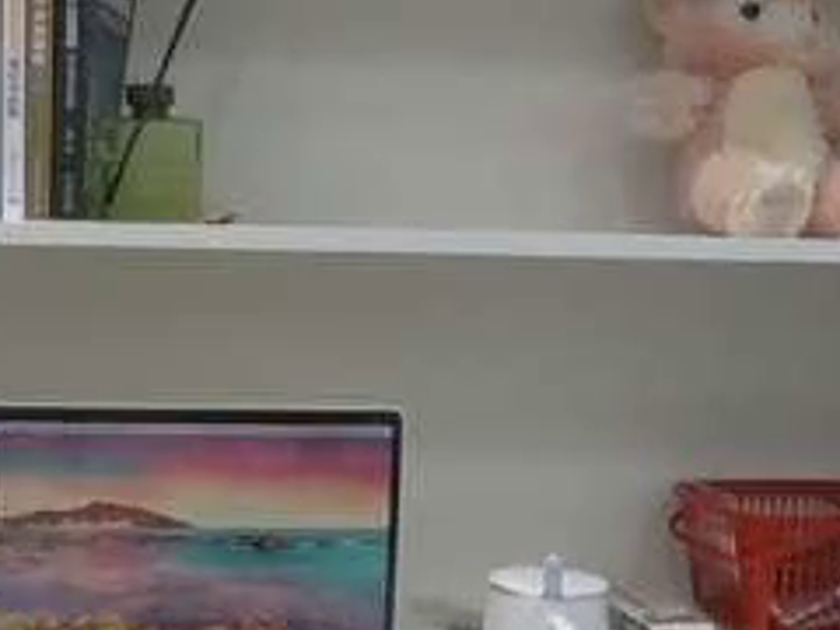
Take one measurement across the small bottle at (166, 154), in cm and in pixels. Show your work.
Real size: about 7.5 cm
Edge pixels: (110, 154), (201, 154)
Size in pixels = 201 - 110 = 91 px
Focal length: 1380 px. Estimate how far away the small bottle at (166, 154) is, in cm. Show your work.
Depth = focal length * real size / size in pixels = 1380 * 7.5 / 91 = 113.7 cm
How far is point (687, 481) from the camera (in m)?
1.319
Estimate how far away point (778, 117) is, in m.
1.180
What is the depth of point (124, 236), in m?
1.022
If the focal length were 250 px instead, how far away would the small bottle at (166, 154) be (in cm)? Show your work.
Depth = focal length * real size / size in pixels = 250 * 7.5 / 91 = 20.6 cm
